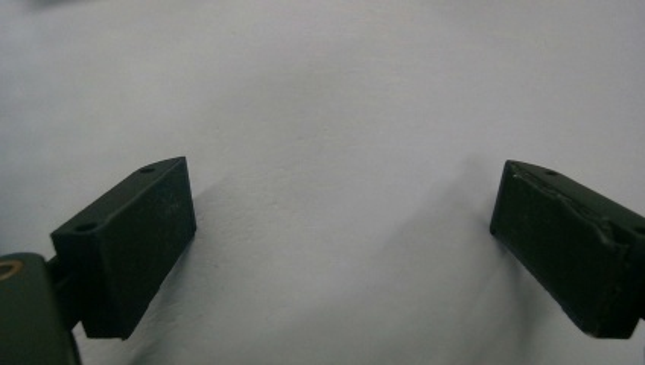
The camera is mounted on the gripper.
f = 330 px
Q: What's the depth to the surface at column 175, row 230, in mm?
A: About 81 millimeters from the camera.
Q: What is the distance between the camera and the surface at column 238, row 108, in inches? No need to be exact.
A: Close to 5 inches.
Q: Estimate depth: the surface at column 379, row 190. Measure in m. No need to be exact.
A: Its depth is about 0.11 meters.
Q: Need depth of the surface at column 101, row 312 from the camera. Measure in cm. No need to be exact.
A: Estimated at 6 centimeters.
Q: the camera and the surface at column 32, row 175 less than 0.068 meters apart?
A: no
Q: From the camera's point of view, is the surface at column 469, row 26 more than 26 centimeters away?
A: no
